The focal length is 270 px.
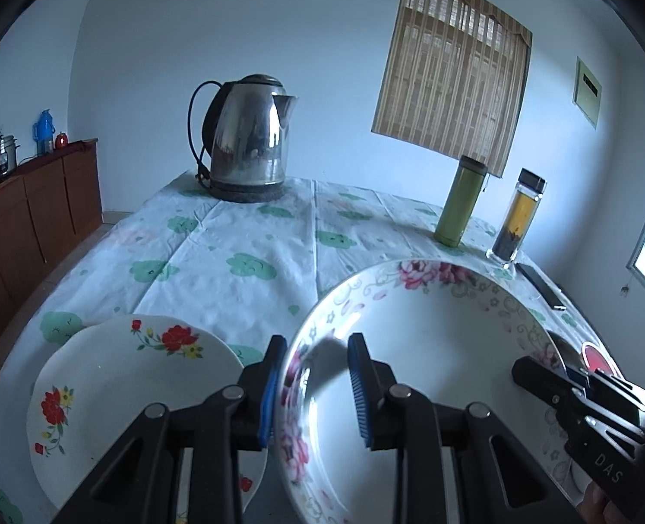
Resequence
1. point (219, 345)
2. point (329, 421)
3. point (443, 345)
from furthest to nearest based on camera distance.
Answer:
point (219, 345) → point (443, 345) → point (329, 421)

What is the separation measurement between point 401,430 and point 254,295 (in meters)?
0.224

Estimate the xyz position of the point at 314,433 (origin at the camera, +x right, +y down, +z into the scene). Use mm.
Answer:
(-3, 73, 96)

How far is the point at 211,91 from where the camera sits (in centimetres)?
135.9

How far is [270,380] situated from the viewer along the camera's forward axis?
8.4cm

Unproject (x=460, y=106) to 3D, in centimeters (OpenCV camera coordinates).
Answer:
(100.1, -114.4, 149.3)

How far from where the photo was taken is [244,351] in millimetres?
201

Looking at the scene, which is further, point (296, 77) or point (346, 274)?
point (296, 77)

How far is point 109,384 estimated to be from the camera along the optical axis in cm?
13.5

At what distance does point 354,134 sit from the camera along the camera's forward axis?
5.279 ft

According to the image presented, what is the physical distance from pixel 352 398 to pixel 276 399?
47 mm

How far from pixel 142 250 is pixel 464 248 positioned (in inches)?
22.91

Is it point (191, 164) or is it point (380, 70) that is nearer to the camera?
point (380, 70)

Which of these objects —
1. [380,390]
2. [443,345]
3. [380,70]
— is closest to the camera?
[380,390]

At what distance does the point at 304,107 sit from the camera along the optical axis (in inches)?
58.61

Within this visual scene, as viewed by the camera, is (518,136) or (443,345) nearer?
(443,345)

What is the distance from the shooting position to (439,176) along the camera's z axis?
177.4 centimetres

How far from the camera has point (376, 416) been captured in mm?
69

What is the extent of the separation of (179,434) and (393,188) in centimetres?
194.3

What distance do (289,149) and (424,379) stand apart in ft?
5.711

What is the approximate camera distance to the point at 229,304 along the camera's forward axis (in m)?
0.246

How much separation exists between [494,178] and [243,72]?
2.029m

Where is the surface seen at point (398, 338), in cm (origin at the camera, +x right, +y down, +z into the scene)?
(4.4, 4.3, 14.2)
